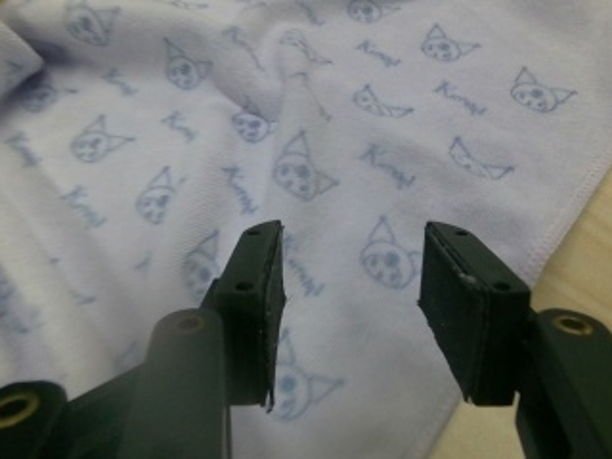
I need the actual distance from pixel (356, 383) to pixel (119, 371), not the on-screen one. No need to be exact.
The real-world distance between pixel (356, 383) and pixel (119, 371) is approximately 8 centimetres.
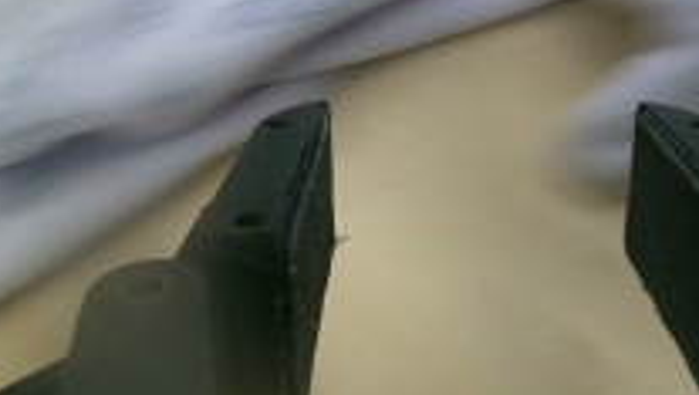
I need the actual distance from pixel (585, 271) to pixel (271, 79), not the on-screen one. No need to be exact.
The real-world distance between pixel (585, 271) and pixel (271, 79) is approximately 9 centimetres.
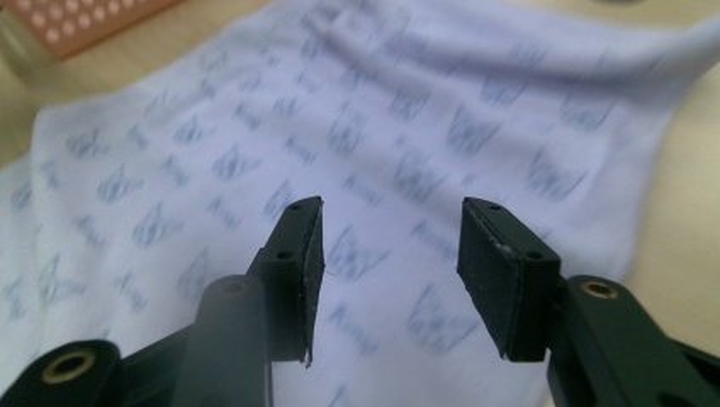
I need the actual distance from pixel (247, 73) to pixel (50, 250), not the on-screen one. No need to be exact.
The real-world distance between pixel (247, 73) and pixel (50, 250) is approximately 18 centimetres.
